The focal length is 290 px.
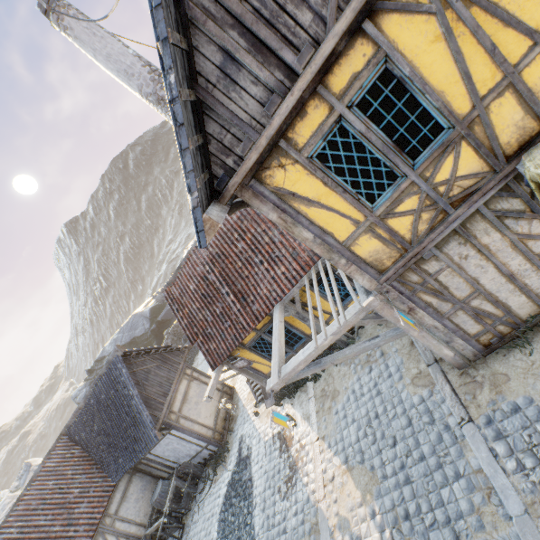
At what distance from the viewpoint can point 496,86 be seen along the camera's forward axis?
138 inches

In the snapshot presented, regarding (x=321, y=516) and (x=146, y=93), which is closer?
(x=321, y=516)

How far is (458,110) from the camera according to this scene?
3.67 meters

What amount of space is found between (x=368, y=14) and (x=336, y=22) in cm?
48

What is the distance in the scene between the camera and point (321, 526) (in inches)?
270

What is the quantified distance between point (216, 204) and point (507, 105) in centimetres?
397

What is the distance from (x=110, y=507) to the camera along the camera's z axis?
12375 millimetres

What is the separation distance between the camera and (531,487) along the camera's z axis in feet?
14.2

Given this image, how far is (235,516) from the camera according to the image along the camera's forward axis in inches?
381

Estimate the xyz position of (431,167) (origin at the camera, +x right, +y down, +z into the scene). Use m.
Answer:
(2.28, -1.45, 4.04)

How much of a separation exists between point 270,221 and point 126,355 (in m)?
9.07

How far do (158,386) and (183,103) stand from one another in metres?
12.7

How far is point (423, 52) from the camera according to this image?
3378 millimetres

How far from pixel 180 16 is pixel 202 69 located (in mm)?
489

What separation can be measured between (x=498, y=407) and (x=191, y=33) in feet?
24.3

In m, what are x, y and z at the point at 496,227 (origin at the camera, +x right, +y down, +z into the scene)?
(3.55, -0.67, 4.48)

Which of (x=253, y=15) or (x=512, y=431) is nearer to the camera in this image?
(x=253, y=15)

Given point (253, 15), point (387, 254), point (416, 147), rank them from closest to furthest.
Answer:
point (253, 15)
point (416, 147)
point (387, 254)

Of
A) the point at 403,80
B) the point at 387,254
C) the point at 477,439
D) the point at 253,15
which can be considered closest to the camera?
the point at 253,15

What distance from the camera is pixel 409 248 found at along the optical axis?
4643 millimetres

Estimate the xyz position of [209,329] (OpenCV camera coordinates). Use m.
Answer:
(-2.14, 2.10, 10.32)

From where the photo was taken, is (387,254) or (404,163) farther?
(387,254)

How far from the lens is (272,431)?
10479 mm
